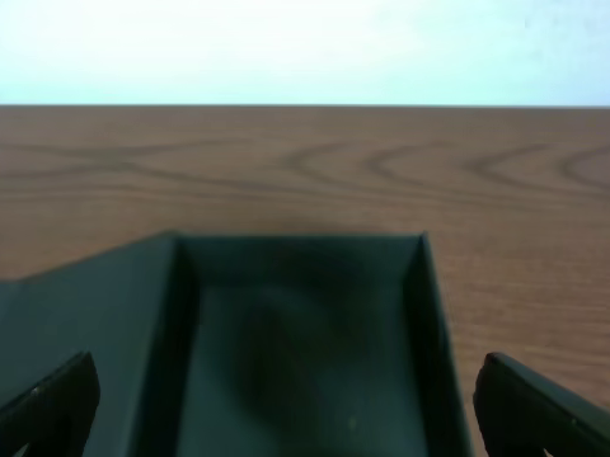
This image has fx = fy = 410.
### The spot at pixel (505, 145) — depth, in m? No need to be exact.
0.47 metres

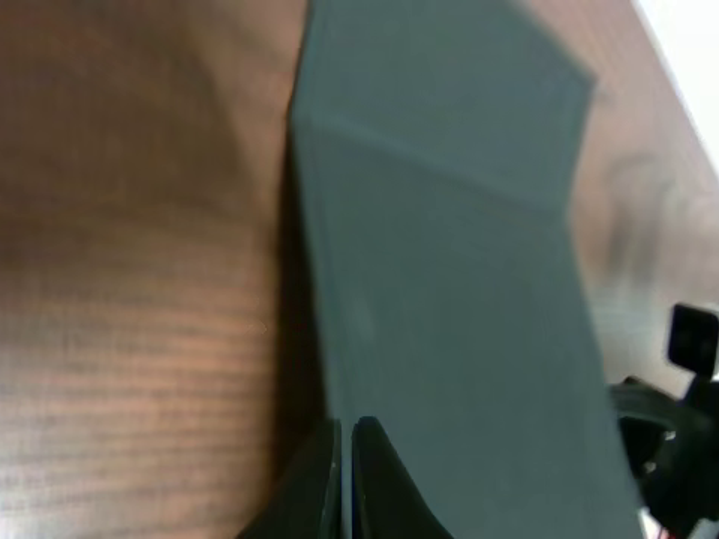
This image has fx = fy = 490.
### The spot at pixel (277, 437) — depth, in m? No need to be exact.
0.16 metres

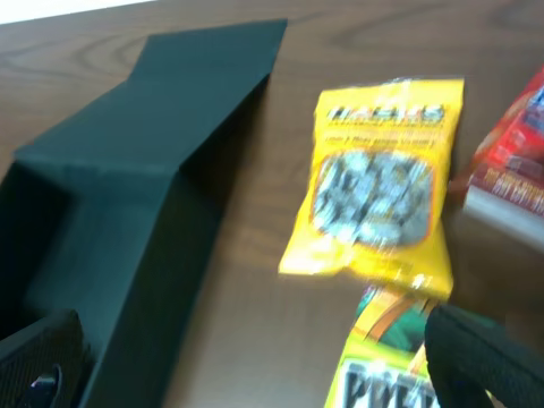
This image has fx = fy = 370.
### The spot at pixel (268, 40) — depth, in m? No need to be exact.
0.40 metres

